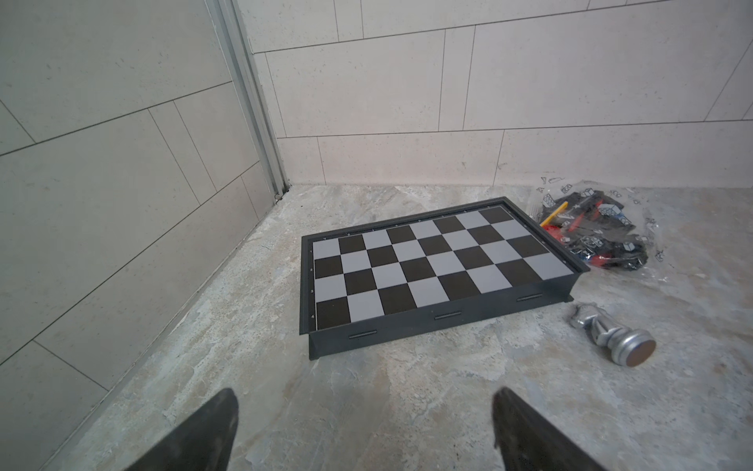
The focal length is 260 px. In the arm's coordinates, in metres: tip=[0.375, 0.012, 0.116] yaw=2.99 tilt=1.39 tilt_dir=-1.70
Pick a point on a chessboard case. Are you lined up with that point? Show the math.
Chessboard case: at (424, 319)
Where the gripper would land if lowered straight down: below the picture
Gap right in the picture ≈ 0.045 m
Gap up in the picture ≈ 0.102 m
Picture right, in the arm's axes = (cos(yaw), sin(yaw)) = (cos(2.99), sin(2.99)) = (-0.989, 0.151)
Picture up, in the arm's axes = (-sin(yaw), cos(yaw)) = (-0.151, -0.989)
Move = gap right · picture right + gap up · picture up = 0.045 · (-0.989, 0.151) + 0.102 · (-0.151, -0.989) = (-0.060, -0.094) m
Target = tip + move = (0.375, 0.012) + (-0.060, -0.094) = (0.315, -0.082) m
Distance to move = √((-0.060)² + (-0.094)²) = 0.112 m
Lined up (within 0.02 m)? 0.112 ≥ 0.02, so no
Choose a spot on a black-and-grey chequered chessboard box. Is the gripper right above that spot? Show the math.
Black-and-grey chequered chessboard box: at (411, 275)
Where the gripper would land if lowered straight down: below the picture
Gap right in the picture ≈ 0.039 m
Gap up in the picture ≈ 0.135 m
Picture right, in the arm's axes = (cos(yaw), sin(yaw)) = (cos(2.99), sin(2.99)) = (-0.989, 0.151)
Picture up, in the arm's axes = (-sin(yaw), cos(yaw)) = (-0.151, -0.989)
Move = gap right · picture right + gap up · picture up = 0.039 · (-0.989, 0.151) + 0.135 · (-0.151, -0.989) = (-0.059, -0.128) m
Target = tip + move = (0.375, 0.012) + (-0.059, -0.128) = (0.316, -0.116) m
Distance to move = √((-0.059)² + (-0.128)²) = 0.141 m
Lined up (within 0.02 m)? 0.141 ≥ 0.02, so no
